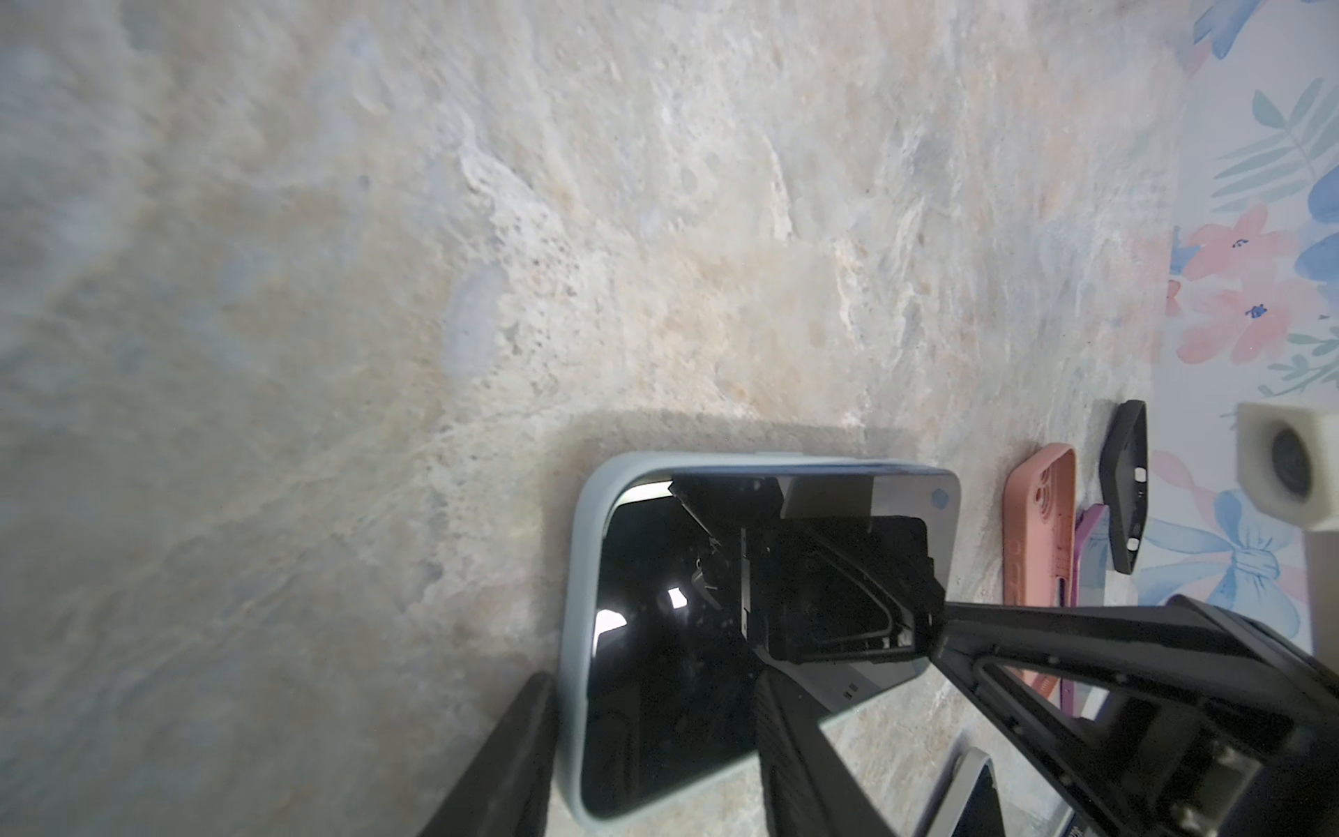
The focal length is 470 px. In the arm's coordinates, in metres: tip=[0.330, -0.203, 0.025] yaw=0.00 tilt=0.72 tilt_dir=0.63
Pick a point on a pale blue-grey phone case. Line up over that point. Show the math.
Pale blue-grey phone case: at (577, 615)
Where the gripper would land: (638, 686)
Gap right in the image ≈ -0.012 m
Gap up in the image ≈ 0.017 m
Image right, in the arm's axes = (cos(yaw), sin(yaw)) = (cos(0.00), sin(0.00)) = (1.000, 0.000)
Image up, in the arm's axes = (-sin(yaw), cos(yaw)) = (0.000, 1.000)
Move = gap right × image right + gap up × image up = -0.012 × (1.000, 0.000) + 0.017 × (0.000, 1.000) = (-0.012, 0.017) m
Target = tip + move = (0.330, -0.203) + (-0.012, 0.017) = (0.318, -0.186) m
Distance to move = √((-0.012)² + 0.017²) = 0.021 m
Already lined up (within 0.02 m)? 0.021 ≥ 0.02, so no
